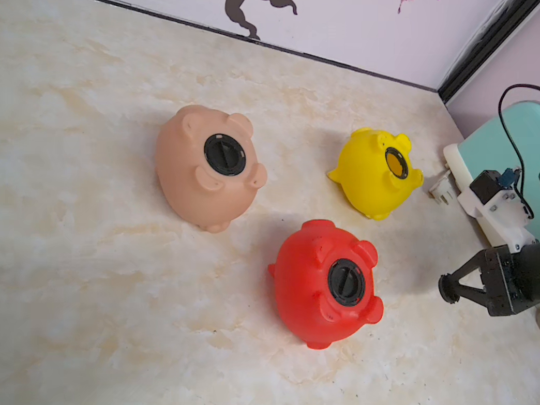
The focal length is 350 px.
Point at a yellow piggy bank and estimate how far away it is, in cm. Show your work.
Position in the image: (376, 176)
Edge pixels: (347, 197), (408, 139)
Size in pixels = sqrt((408 - 347)**2 + (197 - 139)**2) = 84 px
True size ~ 11.4 cm
Distance from the camera = focal length * true size / size in pixels = 350 * 11.4 / 84 = 47.5 cm
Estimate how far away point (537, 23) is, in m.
0.780
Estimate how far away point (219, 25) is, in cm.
62.4
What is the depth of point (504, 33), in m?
0.827
